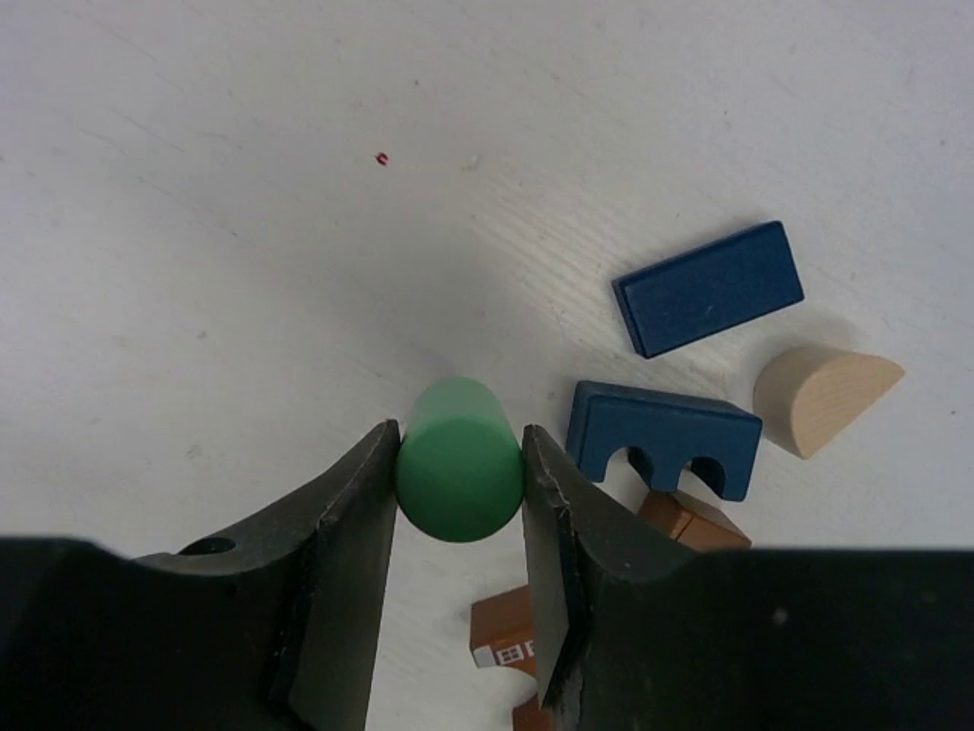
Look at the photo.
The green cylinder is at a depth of 13.1 cm.
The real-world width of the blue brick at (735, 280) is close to 2.9 cm.
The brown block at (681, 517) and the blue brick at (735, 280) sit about 8.3 cm from each other.
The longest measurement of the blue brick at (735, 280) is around 6.0 cm.
